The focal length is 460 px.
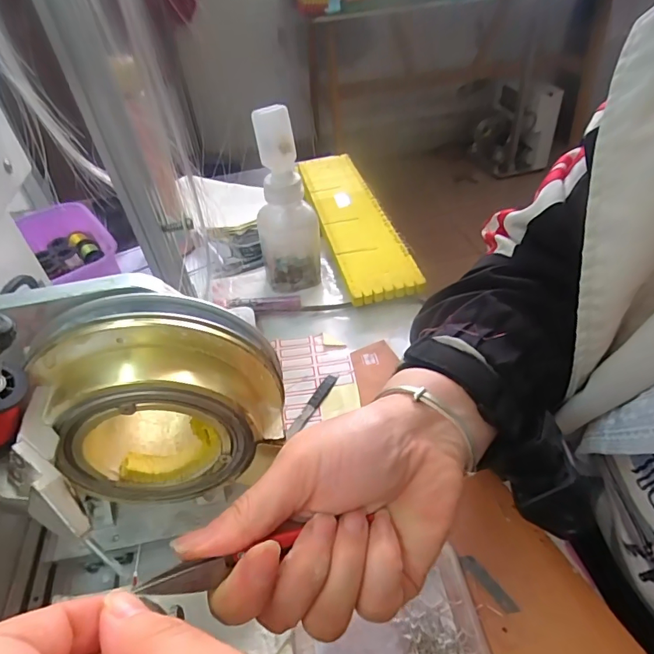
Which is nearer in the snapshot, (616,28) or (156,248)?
(156,248)

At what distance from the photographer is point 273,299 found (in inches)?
19.38

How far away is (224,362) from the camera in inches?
8.27

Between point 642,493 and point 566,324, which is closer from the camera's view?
point 642,493

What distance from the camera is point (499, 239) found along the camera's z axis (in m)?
0.336

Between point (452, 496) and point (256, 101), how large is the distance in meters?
2.547

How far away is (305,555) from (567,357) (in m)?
0.196

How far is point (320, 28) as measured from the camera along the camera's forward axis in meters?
1.599

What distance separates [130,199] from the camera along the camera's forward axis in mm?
345

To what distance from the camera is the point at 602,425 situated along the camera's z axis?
269mm

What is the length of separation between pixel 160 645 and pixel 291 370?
32.0cm

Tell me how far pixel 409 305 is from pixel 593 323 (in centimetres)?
25.1

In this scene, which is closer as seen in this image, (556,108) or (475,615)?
(475,615)

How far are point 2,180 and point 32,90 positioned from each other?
0.065m

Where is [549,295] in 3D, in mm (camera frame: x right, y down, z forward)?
(140, -20, 287)

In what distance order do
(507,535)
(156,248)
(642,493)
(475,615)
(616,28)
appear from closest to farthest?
(642,493) < (475,615) < (507,535) < (156,248) < (616,28)

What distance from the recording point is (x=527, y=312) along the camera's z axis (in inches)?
10.99

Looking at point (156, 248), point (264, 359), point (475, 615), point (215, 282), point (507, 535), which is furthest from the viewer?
point (215, 282)

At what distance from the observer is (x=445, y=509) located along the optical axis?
0.206 metres

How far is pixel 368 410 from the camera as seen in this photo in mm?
218

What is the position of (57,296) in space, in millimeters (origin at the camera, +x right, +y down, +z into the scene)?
(-117, -13, 199)

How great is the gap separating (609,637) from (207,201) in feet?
2.037

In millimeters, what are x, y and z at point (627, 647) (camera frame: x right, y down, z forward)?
(169, 180, 257)
